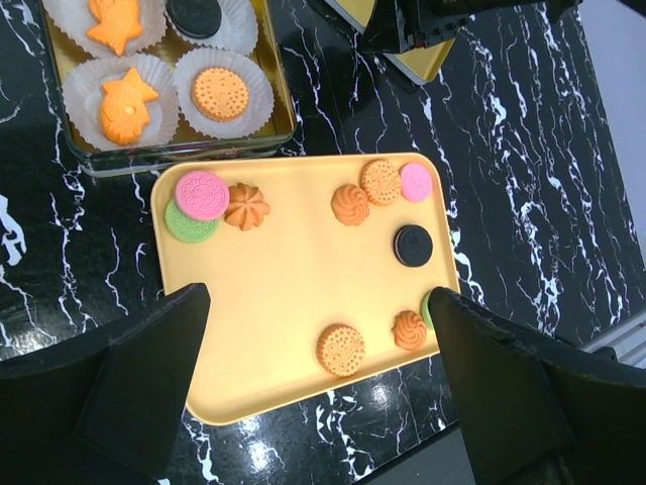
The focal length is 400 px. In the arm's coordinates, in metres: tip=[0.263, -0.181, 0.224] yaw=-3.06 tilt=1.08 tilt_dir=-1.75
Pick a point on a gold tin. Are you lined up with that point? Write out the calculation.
Gold tin: at (182, 157)
Spot straight below the gripper: (211, 301)
Gap right in the image ≈ -0.035 m
Gap up in the image ≈ 0.114 m
Image right, in the arm's axes = (cos(yaw), sin(yaw)) = (cos(-3.06), sin(-3.06)) = (-0.997, -0.082)
Image up, in the arm's axes = (-sin(yaw), cos(yaw)) = (0.082, -0.997)
Move = gap right × image right + gap up × image up = -0.035 × (-0.997, -0.082) + 0.114 × (0.082, -0.997) = (0.044, -0.111) m
New position = tip + move = (0.263, -0.181) + (0.044, -0.111) = (0.307, -0.292) m
Length of the move = √(0.044² + (-0.111)²) = 0.119 m
Lined up (within 0.02 m)? 0.119 ≥ 0.02, so no
